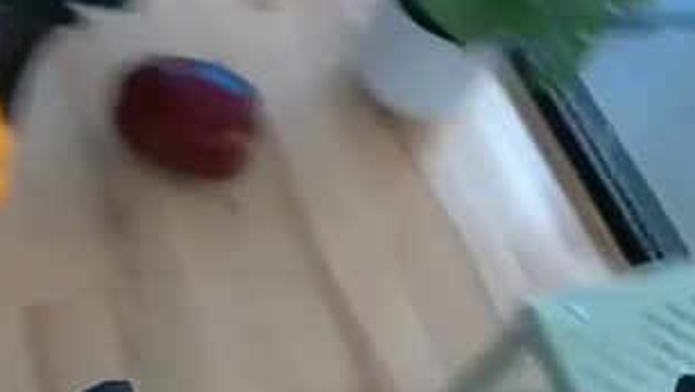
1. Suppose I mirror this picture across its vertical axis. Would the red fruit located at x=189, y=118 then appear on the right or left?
right
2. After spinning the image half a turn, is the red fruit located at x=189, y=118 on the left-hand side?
no
